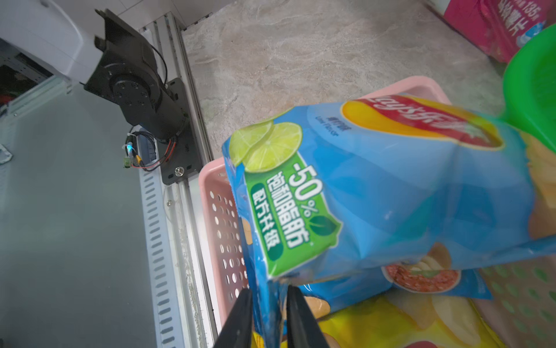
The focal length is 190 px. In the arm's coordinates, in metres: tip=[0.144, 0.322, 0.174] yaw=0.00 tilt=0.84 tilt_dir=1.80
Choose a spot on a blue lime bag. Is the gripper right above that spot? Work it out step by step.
Blue lime bag: at (402, 190)
Where the gripper would land: (271, 295)
Offset right in the image ≈ 0.058 m
Offset up in the image ≈ 0.039 m
Image right, in the arm's axes = (cos(yaw), sin(yaw)) = (cos(0.00), sin(0.00)) = (1.000, 0.000)
Image up, in the arm's axes = (-sin(yaw), cos(yaw)) = (0.000, 1.000)
Move = offset right × image right + offset up × image up = 0.058 × (1.000, 0.000) + 0.039 × (0.000, 1.000) = (0.058, 0.039) m
New position = tip + move = (0.144, 0.322) + (0.058, 0.039) = (0.202, 0.361) m
Length of the move = √(0.058² + 0.039²) = 0.070 m
Lined up (within 0.02 m)? 0.070 ≥ 0.02, so no
